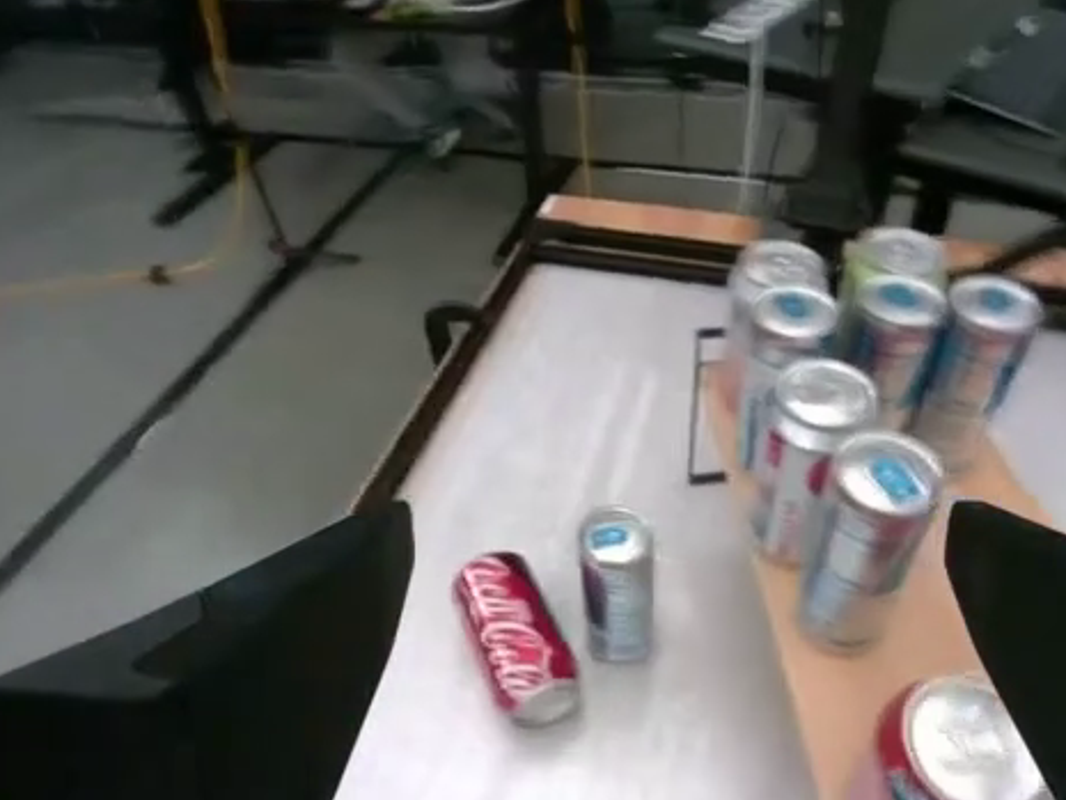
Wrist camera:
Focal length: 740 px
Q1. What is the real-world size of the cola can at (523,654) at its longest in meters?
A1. Maybe 0.128 m.

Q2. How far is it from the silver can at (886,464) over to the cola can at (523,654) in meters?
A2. About 0.290 m.

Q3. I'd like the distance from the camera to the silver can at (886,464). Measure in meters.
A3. 0.352 m or so.

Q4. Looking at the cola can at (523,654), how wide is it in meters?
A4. About 0.059 m across.

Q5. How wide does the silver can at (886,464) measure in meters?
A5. Around 0.042 m across.

